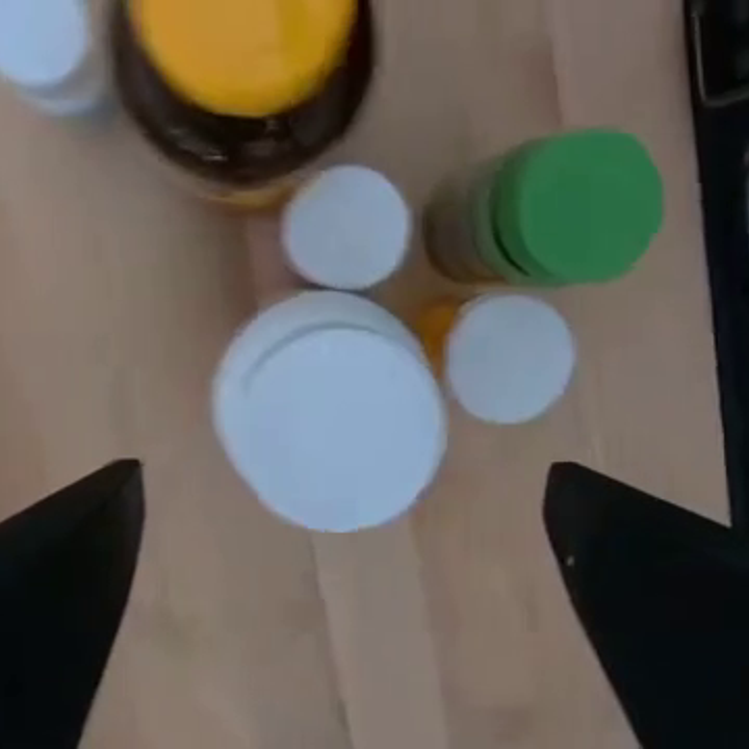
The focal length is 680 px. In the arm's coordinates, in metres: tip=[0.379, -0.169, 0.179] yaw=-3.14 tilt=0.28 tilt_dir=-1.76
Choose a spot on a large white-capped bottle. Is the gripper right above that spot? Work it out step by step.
Large white-capped bottle: pixel (331, 408)
Spot straight below the gripper: (325, 443)
Offset right in the picture ≈ 0.001 m
Offset up in the picture ≈ 0.009 m
Picture right, in the arm's axes = (cos(yaw), sin(yaw)) = (cos(-3.14), sin(-3.14)) = (-1.000, -0.002)
Picture up, in the arm's axes = (-sin(yaw), cos(yaw)) = (0.002, -1.000)
Move = offset right × picture right + offset up × picture up = 0.001 × (-1.000, -0.002) + 0.009 × (0.002, -1.000) = (-0.001, -0.009) m
Target = tip + move = (0.379, -0.169) + (-0.001, -0.009) = (0.378, -0.178) m
Distance to move = √((-0.001)² + (-0.009)²) = 0.009 m
Lined up (within 0.02 m)? 0.009 < 0.02, so yes
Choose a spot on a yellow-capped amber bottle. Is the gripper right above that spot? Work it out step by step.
Yellow-capped amber bottle: pixel (240, 73)
Spot straight below the gripper: (325, 443)
Offset right in the picture ≈ -0.020 m
Offset up in the picture ≈ 0.084 m
Picture right, in the arm's axes = (cos(yaw), sin(yaw)) = (cos(-3.14), sin(-3.14)) = (-1.000, -0.002)
Picture up, in the arm's axes = (-sin(yaw), cos(yaw)) = (0.002, -1.000)
Move = offset right × picture right + offset up × picture up = -0.020 × (-1.000, -0.002) + 0.084 × (0.002, -1.000) = (0.020, -0.084) m
Target = tip + move = (0.379, -0.169) + (0.020, -0.084) = (0.399, -0.253) m
Distance to move = √(0.020² + (-0.084)²) = 0.086 m
Lined up (within 0.02 m)? 0.086 ≥ 0.02, so no
